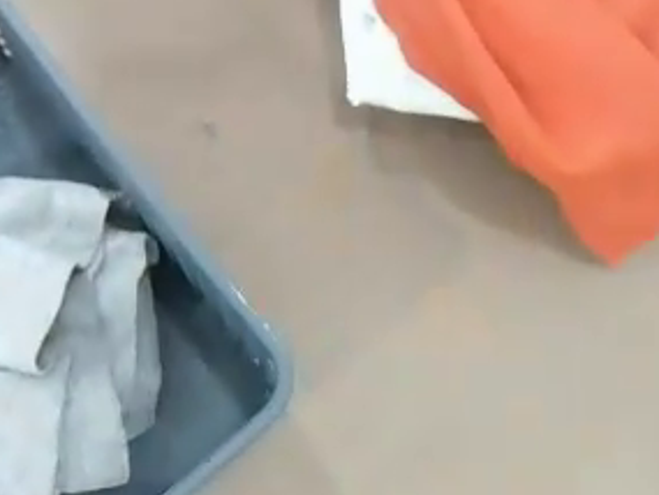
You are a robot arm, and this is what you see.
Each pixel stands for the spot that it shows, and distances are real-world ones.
- I'm wondering how far the spot at (x=609, y=292) is from the spot at (x=250, y=79).
- 24.9 centimeters
- Estimate depth: the spot at (x=609, y=292).
- 47.6 centimeters
- How far does the camera sit from the spot at (x=172, y=396)?
- 45.6 centimeters
- What depth would a depth sensor at the camera report for the spot at (x=408, y=56)?
- 43.0 centimeters
